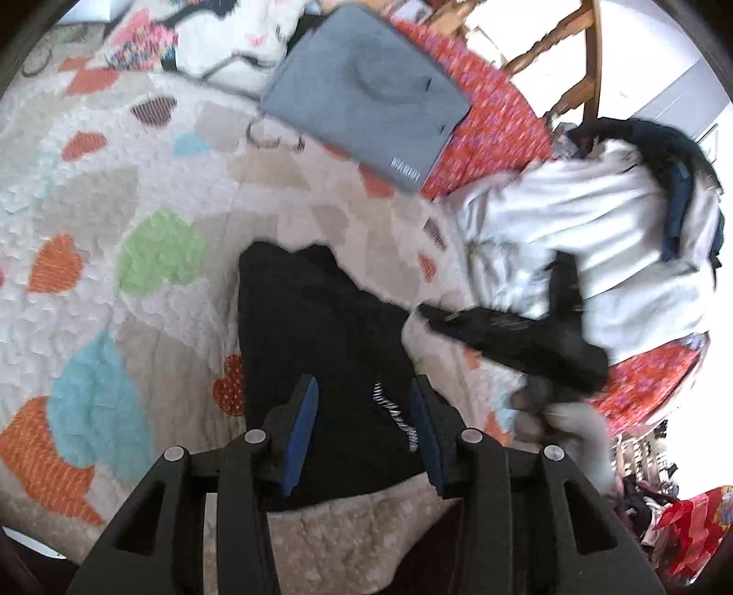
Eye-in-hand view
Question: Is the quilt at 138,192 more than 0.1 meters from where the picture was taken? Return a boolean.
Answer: true

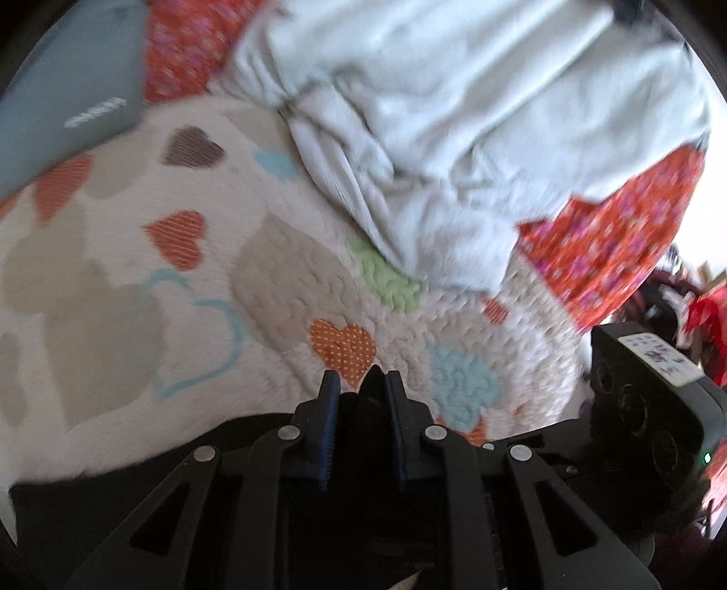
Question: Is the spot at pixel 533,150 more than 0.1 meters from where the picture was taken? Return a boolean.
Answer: true

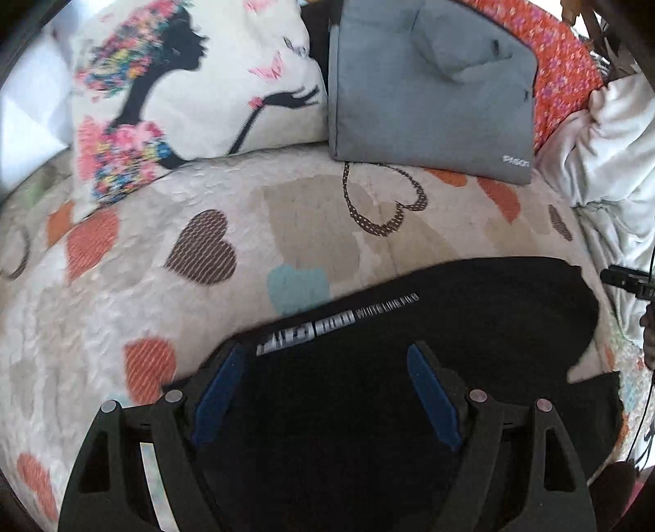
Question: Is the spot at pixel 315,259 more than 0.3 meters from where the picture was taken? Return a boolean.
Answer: false

